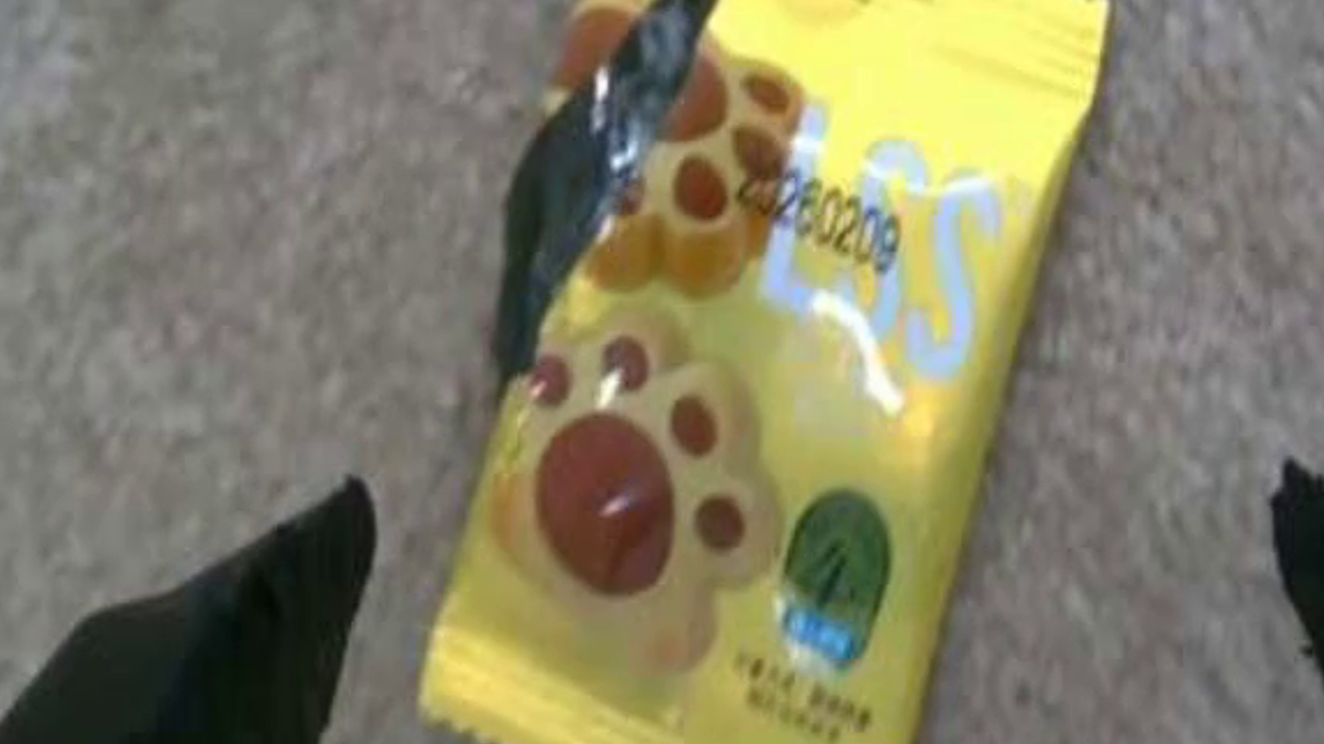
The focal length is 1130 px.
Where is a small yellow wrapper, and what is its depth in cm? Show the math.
Pixel: (789, 366)
Edges: (501, 276), (998, 412)
Size in the image = √((998 − 501)² + (412 − 276)²) = 515 px
Actual size ≈ 5.7 cm
Distance from the camera = focal length × actual size / size in the image = 1130 × 5.7 / 515 = 12.5 cm
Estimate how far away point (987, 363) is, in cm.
12.3
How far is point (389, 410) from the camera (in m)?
0.13
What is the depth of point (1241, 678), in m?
0.13
